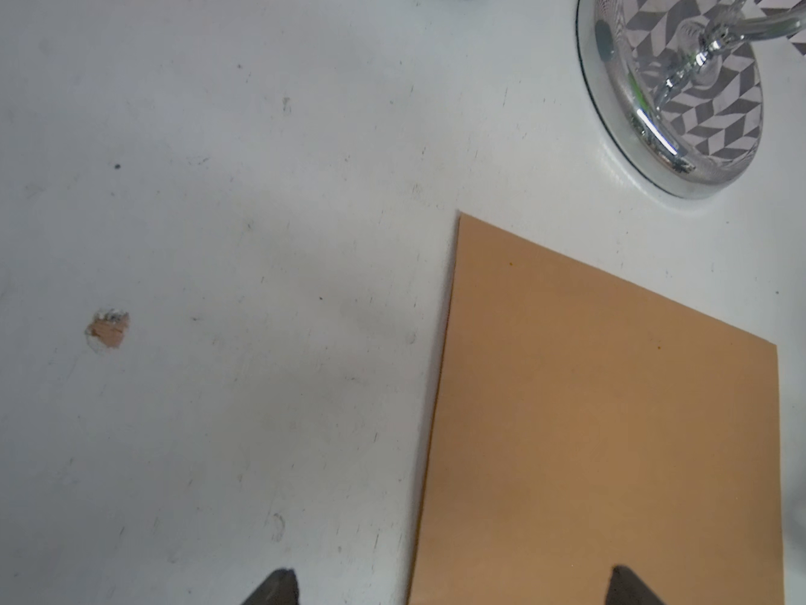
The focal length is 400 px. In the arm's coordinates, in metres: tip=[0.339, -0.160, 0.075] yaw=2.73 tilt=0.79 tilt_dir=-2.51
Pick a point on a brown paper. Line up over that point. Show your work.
Brown paper: at (603, 452)
Where the gripper would land: (348, 518)
Error right in the image ≈ 0.129 m
Error up in the image ≈ 0.018 m
Image right, in the arm's axes = (cos(yaw), sin(yaw)) = (cos(2.73), sin(2.73)) = (-0.916, 0.400)
Image up, in the arm's axes = (-sin(yaw), cos(yaw)) = (-0.400, -0.916)
Move = error right · image right + error up · image up = 0.129 · (-0.916, 0.400) + 0.018 · (-0.400, -0.916) = (-0.125, 0.035) m
Goal = tip + move = (0.339, -0.160) + (-0.125, 0.035) = (0.214, -0.125) m
Length of the move = √((-0.125)² + 0.035²) = 0.130 m
Lined up to begin with (within 0.02 m)? 0.130 ≥ 0.02, so no
